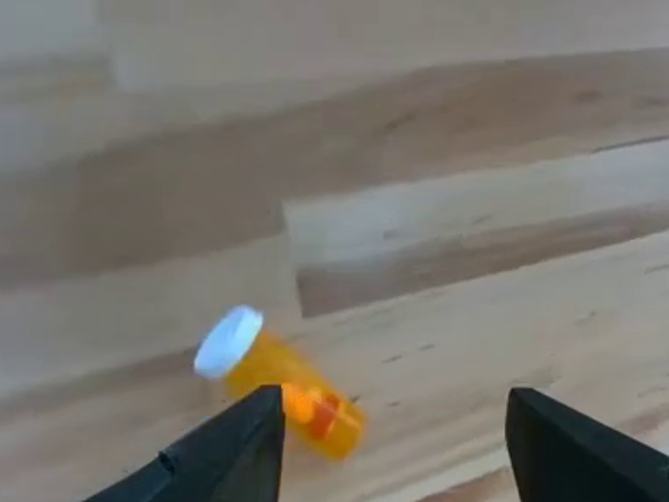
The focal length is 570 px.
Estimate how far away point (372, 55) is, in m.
0.217
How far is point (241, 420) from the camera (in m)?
0.087
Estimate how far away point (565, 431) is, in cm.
8.6
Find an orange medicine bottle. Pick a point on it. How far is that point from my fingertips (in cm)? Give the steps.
Where the fingertips would meet: at (407, 415), depth: about 11.0 cm
Orange medicine bottle: at (243, 355), depth: about 20.2 cm
Ahead = object depth - fingertip depth = 20.2 - 11.0 = 9.2 cm
Right of the fingertips: about -5.0 cm
Down from the fingertips: about -0.5 cm
Distance = sqrt(ahead^2 + right^2 + down^2) = sqrt(9.2^2 + (-5.0)^2 + (-0.5)^2) = 10.5 cm
